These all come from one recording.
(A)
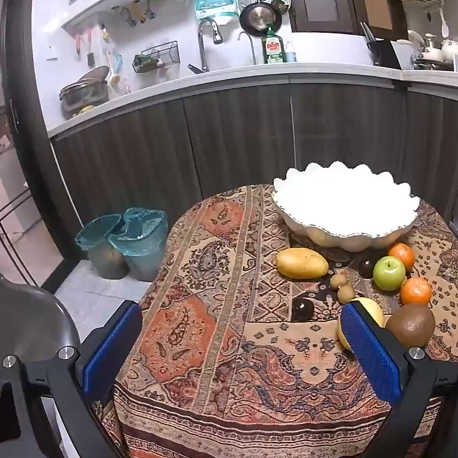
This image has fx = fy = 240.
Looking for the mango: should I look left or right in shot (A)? Right
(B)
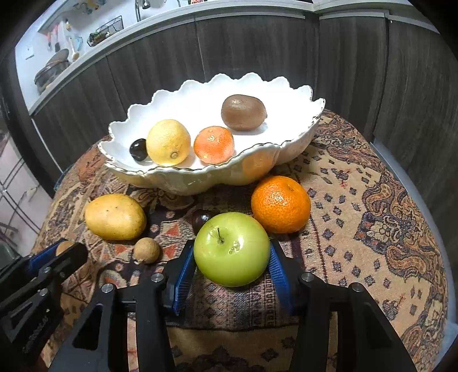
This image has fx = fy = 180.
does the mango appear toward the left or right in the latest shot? Left
